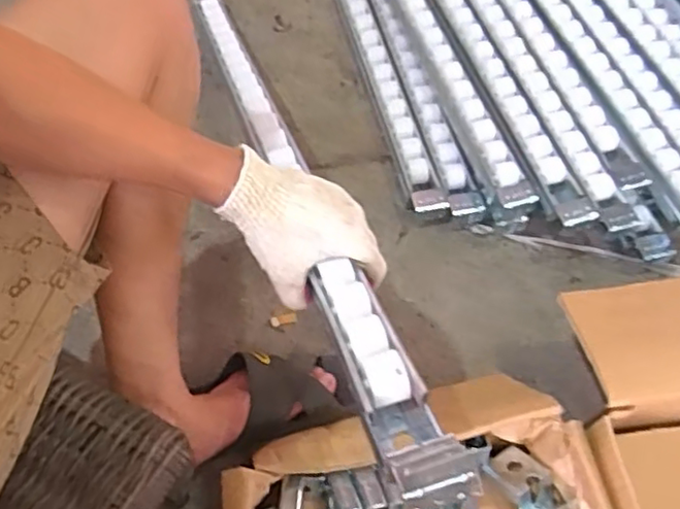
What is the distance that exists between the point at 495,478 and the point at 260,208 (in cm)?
36.6

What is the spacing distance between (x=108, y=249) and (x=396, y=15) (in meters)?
0.646

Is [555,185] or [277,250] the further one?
[555,185]

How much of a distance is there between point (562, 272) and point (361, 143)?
1.068 feet

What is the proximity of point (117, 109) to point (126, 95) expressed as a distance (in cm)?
1.9

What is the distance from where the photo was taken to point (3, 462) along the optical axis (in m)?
0.455

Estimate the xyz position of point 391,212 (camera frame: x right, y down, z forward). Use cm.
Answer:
(6.8, -5.6, 87.6)

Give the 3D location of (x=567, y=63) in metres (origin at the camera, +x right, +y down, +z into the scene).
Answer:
(0.319, -0.269, 0.934)

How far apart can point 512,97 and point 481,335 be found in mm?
324

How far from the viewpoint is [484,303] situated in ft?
2.714

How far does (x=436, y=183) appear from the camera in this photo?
0.887 metres

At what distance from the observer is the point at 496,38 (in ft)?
3.182

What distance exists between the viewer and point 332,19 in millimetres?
1042

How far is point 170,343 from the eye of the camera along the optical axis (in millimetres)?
599

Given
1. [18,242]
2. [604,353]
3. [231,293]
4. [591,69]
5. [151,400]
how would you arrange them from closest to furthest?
1. [18,242]
2. [151,400]
3. [604,353]
4. [231,293]
5. [591,69]

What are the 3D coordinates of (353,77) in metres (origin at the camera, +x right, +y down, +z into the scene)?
(0.020, -0.267, 0.996)

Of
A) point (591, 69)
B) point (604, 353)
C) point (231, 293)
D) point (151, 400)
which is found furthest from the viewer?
point (591, 69)

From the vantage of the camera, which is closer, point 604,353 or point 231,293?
point 604,353

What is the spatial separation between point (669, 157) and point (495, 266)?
0.895 feet

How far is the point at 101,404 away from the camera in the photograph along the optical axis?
523 millimetres

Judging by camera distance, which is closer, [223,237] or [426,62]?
[223,237]

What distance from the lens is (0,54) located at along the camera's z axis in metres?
0.399

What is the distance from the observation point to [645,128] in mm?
894
